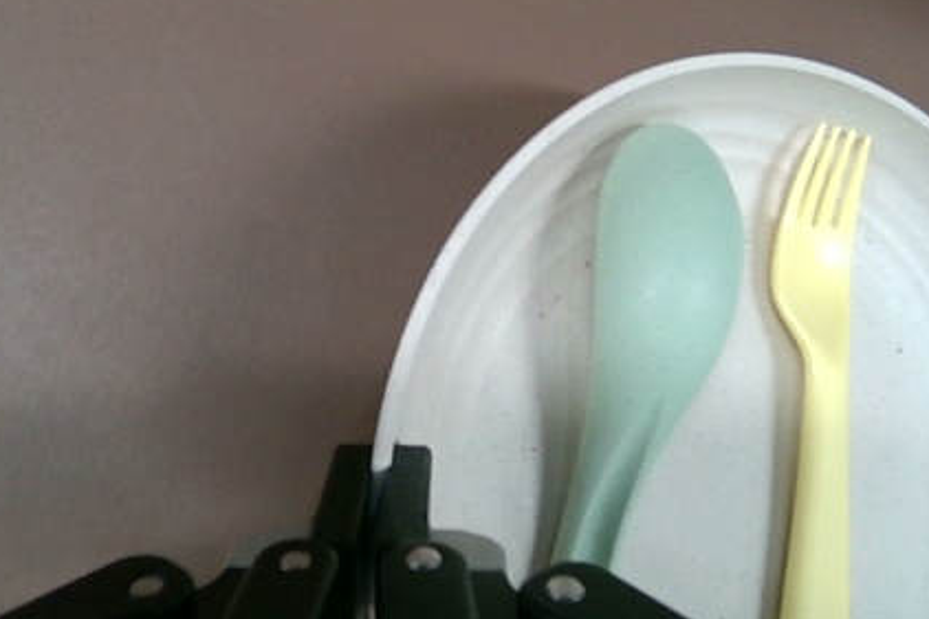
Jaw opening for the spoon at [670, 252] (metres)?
0.029 m

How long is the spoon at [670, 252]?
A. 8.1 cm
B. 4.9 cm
A

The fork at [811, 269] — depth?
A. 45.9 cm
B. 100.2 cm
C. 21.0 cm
C

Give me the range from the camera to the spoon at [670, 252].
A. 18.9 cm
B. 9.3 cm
A

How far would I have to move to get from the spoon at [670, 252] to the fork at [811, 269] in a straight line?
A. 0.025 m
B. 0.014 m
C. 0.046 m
C

